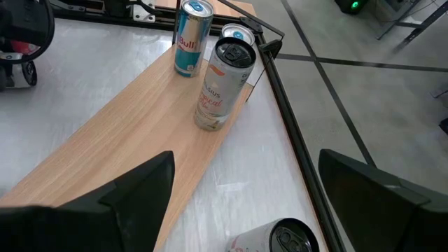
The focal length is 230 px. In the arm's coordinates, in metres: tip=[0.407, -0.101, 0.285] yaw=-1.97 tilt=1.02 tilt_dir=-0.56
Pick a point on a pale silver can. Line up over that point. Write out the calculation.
Pale silver can: pixel (220, 84)
Going straight down, the gripper lands at: (179, 249)
Error right in the picture ≈ 0.015 m
Error up in the picture ≈ 0.172 m
Picture right, in the arm's axes = (cos(yaw), sin(yaw)) = (cos(-1.97), sin(-1.97)) = (-0.389, -0.921)
Picture up, in the arm's axes = (-sin(yaw), cos(yaw)) = (0.921, -0.389)
Move = error right × picture right + error up × picture up = 0.015 × (-0.389, -0.921) + 0.172 × (0.921, -0.389) = (0.153, -0.081) m
Goal = tip + move = (0.407, -0.101) + (0.153, -0.081) = (0.560, -0.182) m
Length of the move = √(0.153² + (-0.081)²) = 0.173 m
Lined up before the move (within 0.02 m)? 0.173 ≥ 0.02, so no
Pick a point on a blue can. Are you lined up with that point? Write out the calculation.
Blue can: pixel (187, 37)
Going straight down, the gripper lands at: (179, 249)
Error right in the picture ≈ -0.037 m (measured in the arm's xy plane; from this camera angle, the point appears right of the landing spot)
Error up in the picture ≈ 0.278 m
Picture right, in the arm's axes = (cos(yaw), sin(yaw)) = (cos(-1.97), sin(-1.97)) = (-0.389, -0.921)
Picture up, in the arm's axes = (-sin(yaw), cos(yaw)) = (0.921, -0.389)
Move = error right × picture right + error up × picture up = -0.037 × (-0.389, -0.921) + 0.278 × (0.921, -0.389) = (0.270, -0.074) m
Goal = tip + move = (0.407, -0.101) + (0.270, -0.074) = (0.677, -0.175) m
Length of the move = √(0.270² + (-0.074)²) = 0.280 m
Lined up (within 0.02 m)? 0.280 ≥ 0.02, so no
